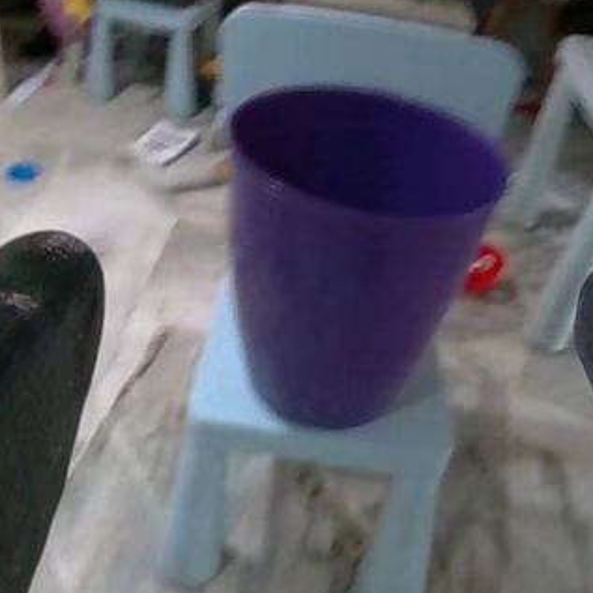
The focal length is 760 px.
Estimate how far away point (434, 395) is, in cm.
90.9
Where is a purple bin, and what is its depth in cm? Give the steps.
Location: (365, 191)
Opposite edges: (368, 92), (368, 421)
Span in the image = 421 - 92 = 329 px
Real span ≈ 37.3 cm
Distance from the camera = focal length · real span / span in the image = 760 · 37.3 / 329 = 86.2 cm
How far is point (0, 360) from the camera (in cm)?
6.9
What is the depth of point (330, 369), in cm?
79.5
